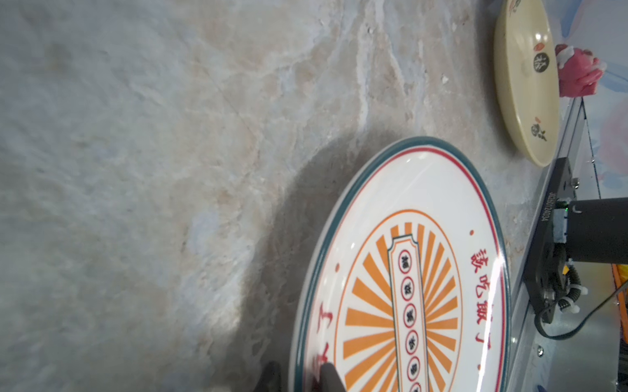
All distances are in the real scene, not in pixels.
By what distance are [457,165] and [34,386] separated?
18.4 centimetres

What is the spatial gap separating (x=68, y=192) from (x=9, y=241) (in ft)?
0.048

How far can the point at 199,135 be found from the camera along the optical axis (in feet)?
0.282

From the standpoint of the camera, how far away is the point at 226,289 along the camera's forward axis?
3.39 inches

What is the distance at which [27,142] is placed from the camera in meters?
0.061

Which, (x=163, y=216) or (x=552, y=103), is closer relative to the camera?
(x=163, y=216)

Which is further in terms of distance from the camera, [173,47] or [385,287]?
[385,287]

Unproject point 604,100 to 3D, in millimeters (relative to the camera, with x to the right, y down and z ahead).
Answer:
(473, -144, 486)

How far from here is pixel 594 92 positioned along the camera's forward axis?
368 millimetres

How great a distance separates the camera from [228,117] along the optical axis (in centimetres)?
9.3

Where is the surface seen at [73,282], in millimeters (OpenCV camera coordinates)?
(-58, 20, 63)

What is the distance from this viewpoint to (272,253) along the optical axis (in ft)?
0.321

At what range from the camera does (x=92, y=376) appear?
0.063 metres

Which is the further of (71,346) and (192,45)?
(192,45)

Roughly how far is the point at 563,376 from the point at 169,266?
1.510 ft

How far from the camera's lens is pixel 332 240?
0.097 meters

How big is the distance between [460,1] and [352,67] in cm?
14.1

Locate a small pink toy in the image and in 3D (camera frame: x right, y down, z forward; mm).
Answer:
(577, 70), at (321, -142, 365)
